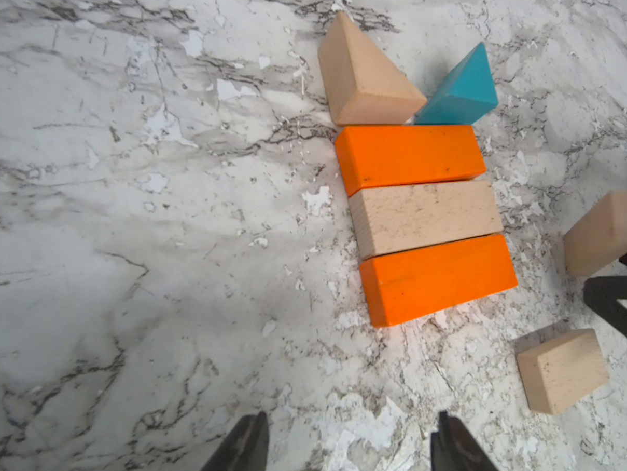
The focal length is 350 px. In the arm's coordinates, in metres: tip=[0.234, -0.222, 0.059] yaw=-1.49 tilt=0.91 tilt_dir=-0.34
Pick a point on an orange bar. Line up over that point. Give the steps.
Orange bar: pixel (416, 282)
Where the gripper would land: (287, 406)
Offset right in the image ≈ 0.053 m
Offset up in the image ≈ 0.047 m
Image right, in the arm's axes = (cos(yaw), sin(yaw)) = (cos(-1.49), sin(-1.49)) = (0.081, -0.997)
Image up, in the arm's axes = (-sin(yaw), cos(yaw)) = (0.997, 0.081)
Move = offset right * image right + offset up * image up = 0.053 * (0.081, -0.997) + 0.047 * (0.997, 0.081) = (0.051, -0.049) m
Target = tip + move = (0.234, -0.222) + (0.051, -0.049) = (0.285, -0.271) m
Distance to move = sqrt(0.051^2 + (-0.049)^2) = 0.071 m
Lined up already (within 0.02 m)? 0.071 >= 0.02, so no
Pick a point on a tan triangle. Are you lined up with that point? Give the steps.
Tan triangle: pixel (371, 92)
Where the gripper would land: (287, 406)
Offset right in the image ≈ 0.021 m
Offset up in the image ≈ 0.122 m
Image right, in the arm's axes = (cos(yaw), sin(yaw)) = (cos(-1.49), sin(-1.49)) = (0.081, -0.997)
Image up, in the arm's axes = (-sin(yaw), cos(yaw)) = (0.997, 0.081)
Move = offset right * image right + offset up * image up = 0.021 * (0.081, -0.997) + 0.122 * (0.997, 0.081) = (0.123, -0.011) m
Target = tip + move = (0.234, -0.222) + (0.123, -0.011) = (0.357, -0.233) m
Distance to move = sqrt(0.123^2 + (-0.011)^2) = 0.123 m
Lined up (within 0.02 m)? 0.123 >= 0.02, so no
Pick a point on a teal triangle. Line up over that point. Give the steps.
Teal triangle: pixel (464, 98)
Where the gripper would land: (287, 406)
Offset right in the image ≈ 0.079 m
Offset up in the image ≈ 0.139 m
Image right, in the arm's axes = (cos(yaw), sin(yaw)) = (cos(-1.49), sin(-1.49)) = (0.081, -0.997)
Image up, in the arm's axes = (-sin(yaw), cos(yaw)) = (0.997, 0.081)
Move = offset right * image right + offset up * image up = 0.079 * (0.081, -0.997) + 0.139 * (0.997, 0.081) = (0.145, -0.068) m
Target = tip + move = (0.234, -0.222) + (0.145, -0.068) = (0.379, -0.290) m
Distance to move = sqrt(0.145^2 + (-0.068)^2) = 0.160 m
Lined up already (within 0.02 m)? 0.160 >= 0.02, so no
